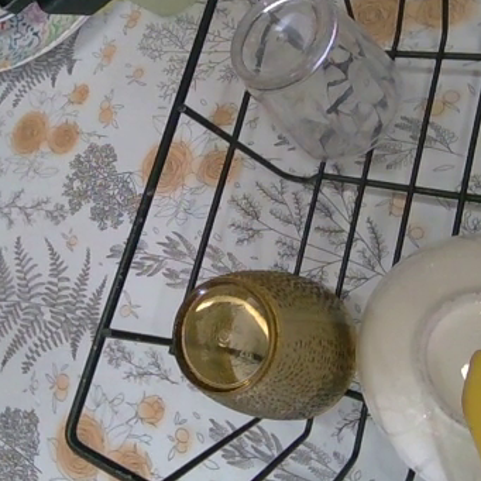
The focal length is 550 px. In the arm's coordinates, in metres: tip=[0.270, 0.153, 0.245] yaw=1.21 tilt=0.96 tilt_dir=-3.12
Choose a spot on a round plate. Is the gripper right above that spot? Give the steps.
Round plate: at (470, 294)
Spot straight below the gripper: (366, 398)
Offset right in the picture ~ 0.045 m
Offset up in the picture ~ 0.035 m
Picture right, in the arm's axes = (cos(yaw), sin(yaw)) = (cos(1.21), sin(1.21)) = (0.353, 0.936)
Picture up, in the arm's axes = (-sin(yaw), cos(yaw)) = (-0.936, 0.353)
Move = offset right * picture right + offset up * picture up = 0.045 * (0.353, 0.936) + 0.035 * (-0.936, 0.353) = (-0.017, 0.054) m
New position = tip + move = (0.270, 0.153) + (-0.017, 0.054) = (0.253, 0.207) m
Distance to move = sqrt((-0.017)**2 + 0.054**2) = 0.057 m
Lined up (within 0.02 m)? 0.057 >= 0.02, so no
